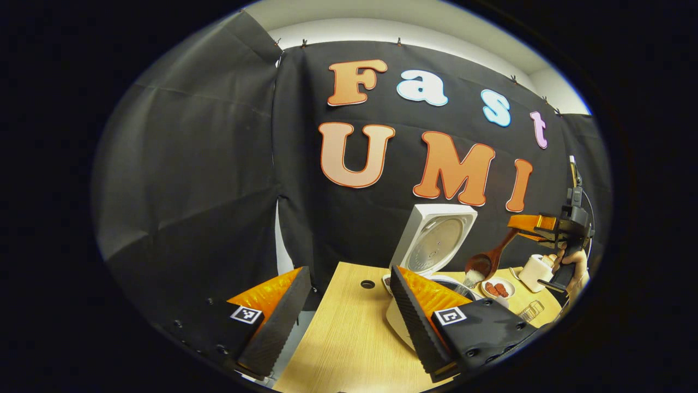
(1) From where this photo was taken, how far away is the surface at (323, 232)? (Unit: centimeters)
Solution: Looks like 91.5 centimeters.
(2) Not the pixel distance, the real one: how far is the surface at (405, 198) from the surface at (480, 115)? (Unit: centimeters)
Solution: My estimate is 59.2 centimeters.
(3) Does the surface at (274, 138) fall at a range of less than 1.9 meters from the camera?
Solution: yes
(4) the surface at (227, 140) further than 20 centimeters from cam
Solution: yes
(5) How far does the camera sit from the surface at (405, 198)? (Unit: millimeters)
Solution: It's about 705 millimeters away.
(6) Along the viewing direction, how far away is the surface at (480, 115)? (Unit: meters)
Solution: The camera is 0.541 meters from the surface at (480, 115).
